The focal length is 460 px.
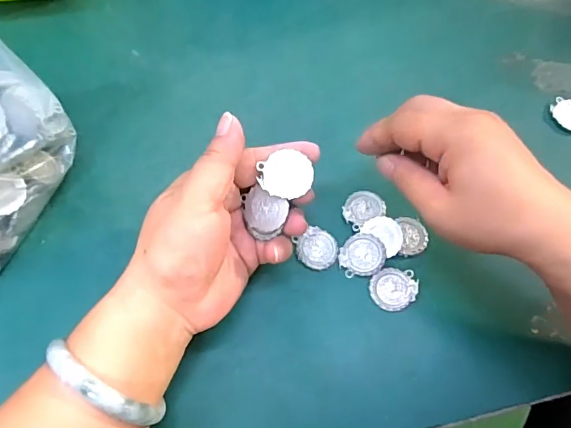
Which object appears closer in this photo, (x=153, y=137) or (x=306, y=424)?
(x=306, y=424)

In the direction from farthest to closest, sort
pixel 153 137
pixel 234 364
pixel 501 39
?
pixel 501 39
pixel 153 137
pixel 234 364

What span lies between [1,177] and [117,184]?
0.239 feet

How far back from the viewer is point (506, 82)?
1.235 feet

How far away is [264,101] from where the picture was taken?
1.199 ft

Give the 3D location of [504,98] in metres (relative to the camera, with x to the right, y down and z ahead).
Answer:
(0.175, -0.092, 0.372)

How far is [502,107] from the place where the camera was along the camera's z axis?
37.0 cm

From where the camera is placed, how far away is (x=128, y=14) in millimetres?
397

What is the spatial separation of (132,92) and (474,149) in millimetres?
261

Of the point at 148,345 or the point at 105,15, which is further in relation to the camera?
the point at 105,15

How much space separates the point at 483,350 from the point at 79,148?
0.310 m

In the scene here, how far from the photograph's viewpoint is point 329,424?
274mm

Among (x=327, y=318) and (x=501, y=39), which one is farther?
(x=501, y=39)

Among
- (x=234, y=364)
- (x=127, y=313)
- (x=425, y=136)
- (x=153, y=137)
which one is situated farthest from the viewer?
(x=153, y=137)

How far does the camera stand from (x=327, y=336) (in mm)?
294

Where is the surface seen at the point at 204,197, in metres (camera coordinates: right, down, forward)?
(-0.040, -0.008, 0.230)

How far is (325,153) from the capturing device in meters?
0.343

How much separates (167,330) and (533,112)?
32.1 cm

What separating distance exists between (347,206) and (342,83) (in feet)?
0.362

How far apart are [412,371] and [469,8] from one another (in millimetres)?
312

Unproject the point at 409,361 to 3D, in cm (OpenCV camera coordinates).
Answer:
(7.7, 9.1, 28.7)

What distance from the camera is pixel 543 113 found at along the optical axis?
367mm

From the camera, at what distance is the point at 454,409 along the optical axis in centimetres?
27.5
